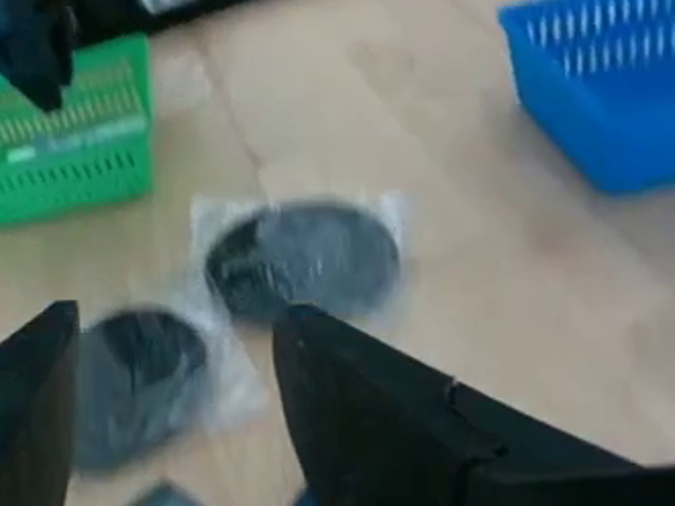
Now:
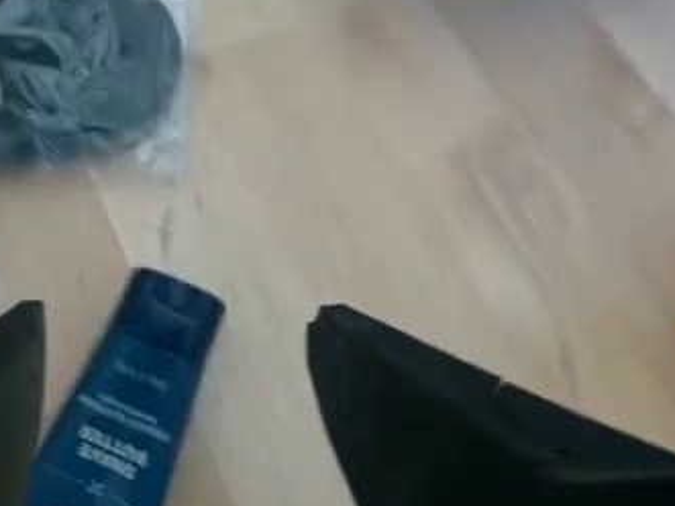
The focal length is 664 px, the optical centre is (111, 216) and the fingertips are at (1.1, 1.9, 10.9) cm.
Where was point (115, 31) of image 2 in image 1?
[348, 242]
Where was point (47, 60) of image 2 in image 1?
[301, 259]
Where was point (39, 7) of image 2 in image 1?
[297, 228]
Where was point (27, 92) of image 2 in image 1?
[288, 279]
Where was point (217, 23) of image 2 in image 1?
[425, 239]
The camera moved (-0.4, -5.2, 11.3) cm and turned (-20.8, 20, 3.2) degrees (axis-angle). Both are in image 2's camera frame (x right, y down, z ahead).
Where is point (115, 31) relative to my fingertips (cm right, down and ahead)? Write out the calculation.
In image 1: (348, 242)
Lens distortion: small
Corrected for the turn = (348, 242) rotated by (20.8, -20, -3.2) degrees = (105, -10)
Disparity in y = -10 - 31 = -41 px
Pixels from centre = -10 - 216 = -226 px
Depth = (focal length * move down - pixels from centre * move ahead) / disparity = (664 * (-5.2) - (-226) * 11.3) / (-41) = (-3452.8 - (-2553.8)) / (-41) = -899 / (-41) = 21.9 cm
Right of the camera = (x - centre x) * depth / focal length = (115 - 111) * 21.9 / 664 = 0.1 cm
Down from the camera = (y - centre y) * depth / focal length = (31 - 216) * 21.9 / 664 = -6.1 cm
Offset = (right, down, depth) - fingertips = (0.1, -6.1, 21.9) - (1.1, 1.9, 10.9) = (-1.0, -8.0, 11.0) cm
Would the fingertips close on that exact spot? no
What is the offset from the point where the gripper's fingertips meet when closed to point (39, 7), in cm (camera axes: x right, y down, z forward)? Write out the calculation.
In image 1: (297, 228)
Lens distortion: small
Corrected for the turn = (297, 228) rotated by (20.8, -20, -3.2) degrees = (55, -25)
Disparity in y = -25 - 7 = -32 px
Pixels from centre = -25 - 216 = -241 px
Depth = (focal length * move down - pixels from centre * move ahead) / disparity = (664 * (-5.2) - (-241) * 11.3) / (-32) = (-3452.8 - (-2723.3)) / (-32) = -729.5 / (-32) = 22.8 cm
Right of the camera = (x - centre x) * depth / focal length = (39 - 111) * 22.8 / 664 = -2.5 cm
Down from the camera = (y - centre y) * depth / focal length = (7 - 216) * 22.8 / 664 = -7.2 cm
Offset = (right, down, depth) - fingertips = (-2.5, -7.2, 22.8) - (1.1, 1.9, 10.9) = (-3.6, -9.1, 11.9) cm
Would the fingertips close on that exact spot? no
